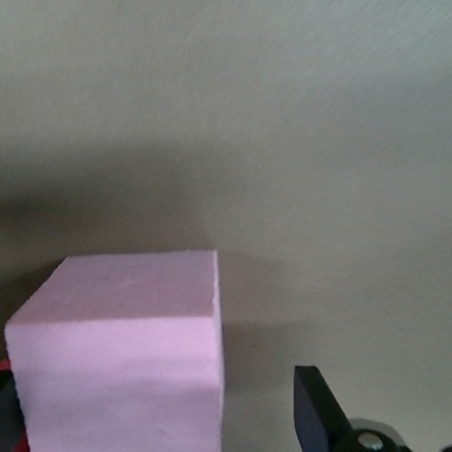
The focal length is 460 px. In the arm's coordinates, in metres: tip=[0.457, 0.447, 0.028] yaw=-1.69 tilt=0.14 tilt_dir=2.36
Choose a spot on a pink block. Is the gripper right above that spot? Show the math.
Pink block: pixel (121, 378)
Where the gripper would land: (159, 376)
Error right in the picture: about -0.006 m
Error up in the picture: about 0.019 m
Picture right, in the arm's axes = (cos(yaw), sin(yaw)) = (cos(-1.69), sin(-1.69)) = (-0.119, -0.993)
Picture up, in the arm's axes = (-sin(yaw), cos(yaw)) = (0.993, -0.119)
Move = error right * picture right + error up * picture up = -0.006 * (-0.119, -0.993) + 0.019 * (0.993, -0.119) = (0.020, 0.004) m
Goal = tip + move = (0.457, 0.447) + (0.020, 0.004) = (0.477, 0.451) m
Distance to move = sqrt(0.020^2 + 0.004^2) = 0.02040 m
Lined up (within 0.02 m)? 0.02040 >= 0.02, so no
